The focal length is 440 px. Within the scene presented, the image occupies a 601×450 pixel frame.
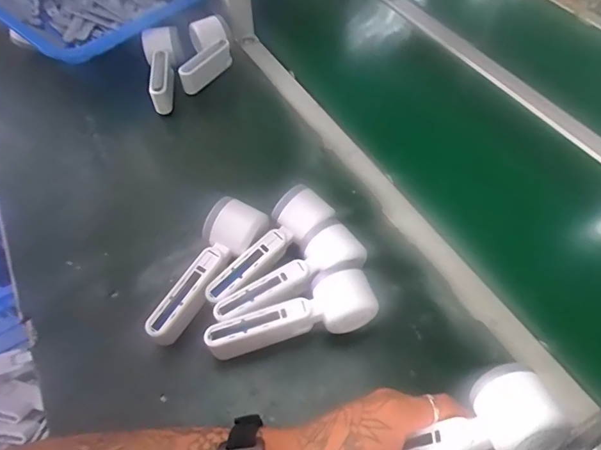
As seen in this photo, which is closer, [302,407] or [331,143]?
[302,407]

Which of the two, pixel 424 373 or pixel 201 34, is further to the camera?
pixel 201 34

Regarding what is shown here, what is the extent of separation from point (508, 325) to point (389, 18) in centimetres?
71.4

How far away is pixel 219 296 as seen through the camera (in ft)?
1.435

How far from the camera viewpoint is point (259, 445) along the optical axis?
0.333 meters

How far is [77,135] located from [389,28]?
2.112ft

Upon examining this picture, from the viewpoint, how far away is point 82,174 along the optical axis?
555 mm

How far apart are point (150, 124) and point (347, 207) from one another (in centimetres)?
30.9

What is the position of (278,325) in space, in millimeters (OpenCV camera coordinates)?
(-20, 96, 421)

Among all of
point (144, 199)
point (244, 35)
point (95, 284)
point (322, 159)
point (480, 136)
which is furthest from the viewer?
point (480, 136)

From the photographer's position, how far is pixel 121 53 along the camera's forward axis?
622 millimetres

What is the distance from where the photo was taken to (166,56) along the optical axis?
648 mm

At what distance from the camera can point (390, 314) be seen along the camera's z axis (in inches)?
18.01

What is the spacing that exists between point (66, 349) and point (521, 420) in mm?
423

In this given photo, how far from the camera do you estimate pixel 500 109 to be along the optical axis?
33.78 inches

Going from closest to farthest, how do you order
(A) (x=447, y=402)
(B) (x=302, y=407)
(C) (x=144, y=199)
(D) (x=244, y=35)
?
(A) (x=447, y=402) < (B) (x=302, y=407) < (C) (x=144, y=199) < (D) (x=244, y=35)

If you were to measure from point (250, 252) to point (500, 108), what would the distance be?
66.4 cm

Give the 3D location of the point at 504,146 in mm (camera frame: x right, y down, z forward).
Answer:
(419, -161, 861)

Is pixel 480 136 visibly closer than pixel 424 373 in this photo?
No

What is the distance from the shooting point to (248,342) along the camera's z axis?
16.64 inches

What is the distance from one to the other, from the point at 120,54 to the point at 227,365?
449mm

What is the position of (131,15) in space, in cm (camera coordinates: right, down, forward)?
(-24.3, -30.4, 66.0)

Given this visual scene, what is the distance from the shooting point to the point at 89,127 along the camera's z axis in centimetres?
61.3
